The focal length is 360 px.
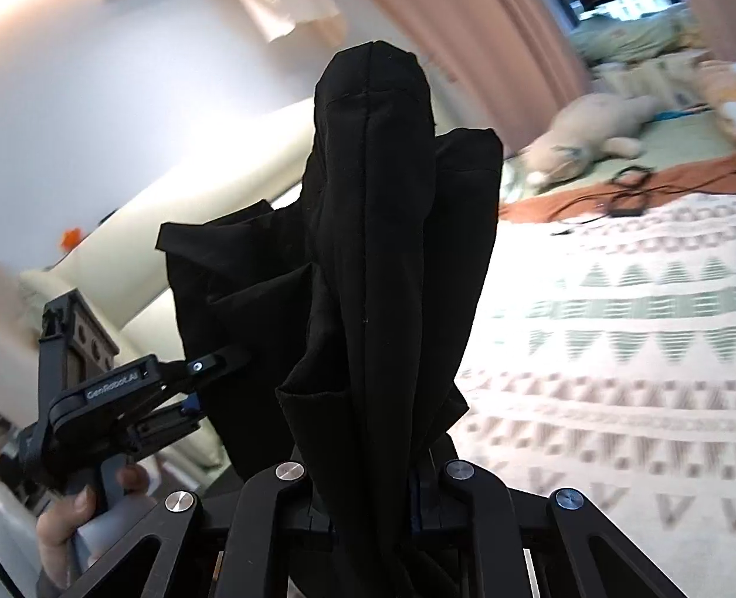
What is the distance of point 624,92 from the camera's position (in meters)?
1.04

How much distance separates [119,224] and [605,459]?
41.93 inches

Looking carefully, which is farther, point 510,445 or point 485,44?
point 485,44

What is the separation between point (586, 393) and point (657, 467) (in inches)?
5.91

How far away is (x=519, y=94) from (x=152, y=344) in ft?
5.42

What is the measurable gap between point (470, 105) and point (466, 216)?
1.73 meters

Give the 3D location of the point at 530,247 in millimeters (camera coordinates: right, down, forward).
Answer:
(375, -121, 777)

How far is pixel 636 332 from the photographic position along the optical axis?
16.41 inches

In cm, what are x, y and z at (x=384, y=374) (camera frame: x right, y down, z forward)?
(0.4, 1.6, 7.6)

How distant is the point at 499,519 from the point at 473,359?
1.824 ft

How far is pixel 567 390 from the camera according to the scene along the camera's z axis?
0.42 metres

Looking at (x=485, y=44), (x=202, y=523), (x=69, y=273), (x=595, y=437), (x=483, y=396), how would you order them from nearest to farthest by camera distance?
(x=202, y=523), (x=595, y=437), (x=483, y=396), (x=69, y=273), (x=485, y=44)

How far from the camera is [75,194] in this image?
29.89 inches

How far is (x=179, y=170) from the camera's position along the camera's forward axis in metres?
0.88

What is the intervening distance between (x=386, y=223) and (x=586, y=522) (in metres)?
0.08

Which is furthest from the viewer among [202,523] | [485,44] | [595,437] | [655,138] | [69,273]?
[485,44]

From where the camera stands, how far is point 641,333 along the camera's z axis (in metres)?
0.41

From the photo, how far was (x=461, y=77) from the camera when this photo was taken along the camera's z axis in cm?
139.8

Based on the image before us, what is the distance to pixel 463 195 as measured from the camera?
84 mm

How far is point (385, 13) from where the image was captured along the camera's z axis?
138.0 cm

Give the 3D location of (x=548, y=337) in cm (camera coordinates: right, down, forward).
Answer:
(28.6, 6.0, 52.4)

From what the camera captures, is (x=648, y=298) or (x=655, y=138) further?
(x=655, y=138)

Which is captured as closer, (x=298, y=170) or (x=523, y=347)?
(x=523, y=347)
